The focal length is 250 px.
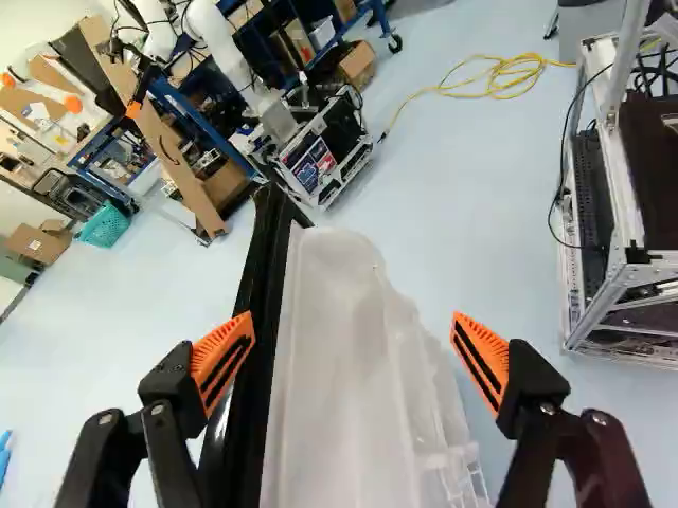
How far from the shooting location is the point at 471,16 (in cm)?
197.4

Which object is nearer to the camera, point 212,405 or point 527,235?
point 212,405

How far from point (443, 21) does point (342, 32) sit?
91.4cm

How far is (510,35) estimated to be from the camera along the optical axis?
162.8 cm

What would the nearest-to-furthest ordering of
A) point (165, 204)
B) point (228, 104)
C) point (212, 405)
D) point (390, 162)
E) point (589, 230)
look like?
point (212, 405), point (589, 230), point (390, 162), point (228, 104), point (165, 204)

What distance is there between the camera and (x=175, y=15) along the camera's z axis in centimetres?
100.6

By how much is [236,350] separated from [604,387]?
895mm

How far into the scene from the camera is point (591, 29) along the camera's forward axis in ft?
3.623

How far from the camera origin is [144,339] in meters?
1.771

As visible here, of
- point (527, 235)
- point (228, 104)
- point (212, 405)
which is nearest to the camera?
point (212, 405)

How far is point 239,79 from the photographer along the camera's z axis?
1.151 meters

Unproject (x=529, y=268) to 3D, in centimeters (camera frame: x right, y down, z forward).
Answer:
(62.6, 1.4, 87.8)

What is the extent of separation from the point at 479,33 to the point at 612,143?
211.3 centimetres

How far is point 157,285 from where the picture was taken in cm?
210.2

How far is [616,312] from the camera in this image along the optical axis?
1.478ft

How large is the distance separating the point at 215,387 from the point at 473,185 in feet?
4.233

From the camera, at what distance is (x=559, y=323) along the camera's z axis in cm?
74.5

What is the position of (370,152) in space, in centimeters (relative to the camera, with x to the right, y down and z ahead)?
(12.7, -68.1, 154.5)

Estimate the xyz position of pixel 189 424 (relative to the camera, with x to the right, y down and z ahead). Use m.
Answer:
(-0.073, 0.074, 0.115)

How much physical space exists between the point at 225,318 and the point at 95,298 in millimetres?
2225

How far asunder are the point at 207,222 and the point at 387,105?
1.600 metres

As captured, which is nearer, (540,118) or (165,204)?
(540,118)

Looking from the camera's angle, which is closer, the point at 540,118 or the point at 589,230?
the point at 589,230
